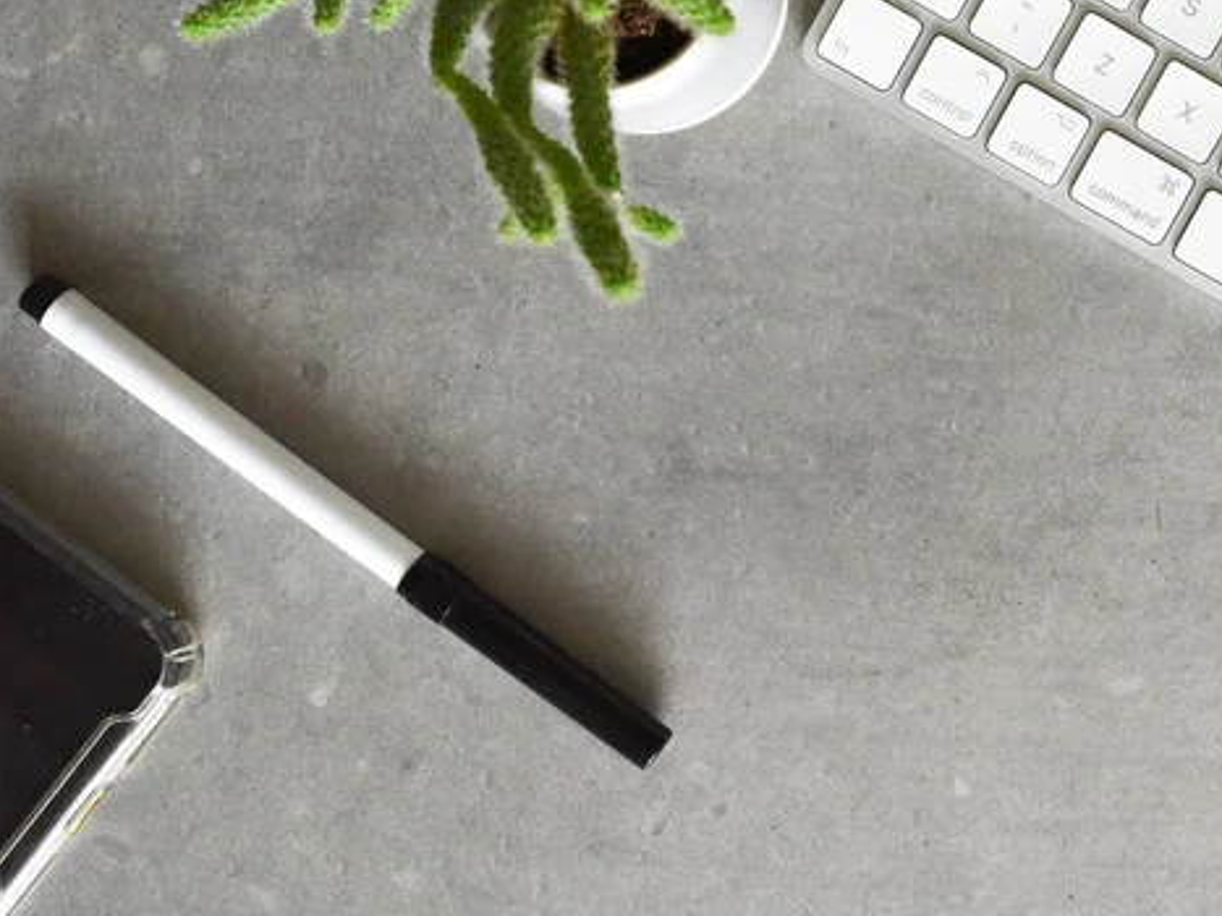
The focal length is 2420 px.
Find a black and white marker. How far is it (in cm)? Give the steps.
Pixel: (344, 522)
Endpoints: (30, 286), (658, 752)
Span in pixels = sqrt((658 - 30)**2 + (752 - 286)**2) = 782 px
Physical span ~ 16.1 cm
Depth = focal length * physical span / span in pixels = 2420 * 16.1 / 782 = 49.8 cm
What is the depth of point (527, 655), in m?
0.498
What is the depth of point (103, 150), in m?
0.512
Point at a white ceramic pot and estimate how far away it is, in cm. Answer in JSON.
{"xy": [705, 58], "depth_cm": 44.6}
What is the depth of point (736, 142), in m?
0.502
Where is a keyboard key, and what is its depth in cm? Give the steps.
Pixel: (1131, 189)
Endpoints: (1087, 163), (1178, 213)
Span in pixels = sqrt((1178 - 1087)**2 + (213 - 163)**2) = 104 px
Physical span ~ 2.1 cm
Depth = focal length * physical span / span in pixels = 2420 * 2.1 / 104 = 48.9 cm
